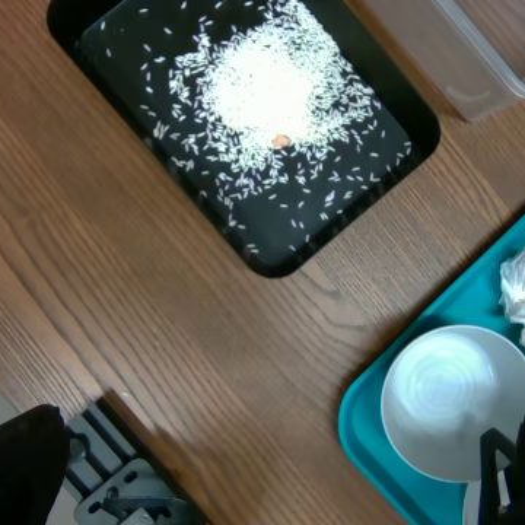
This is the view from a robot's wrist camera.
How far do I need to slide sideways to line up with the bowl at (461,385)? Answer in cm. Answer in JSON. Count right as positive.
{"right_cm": 14}

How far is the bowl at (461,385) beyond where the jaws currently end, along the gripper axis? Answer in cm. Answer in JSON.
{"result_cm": 24}

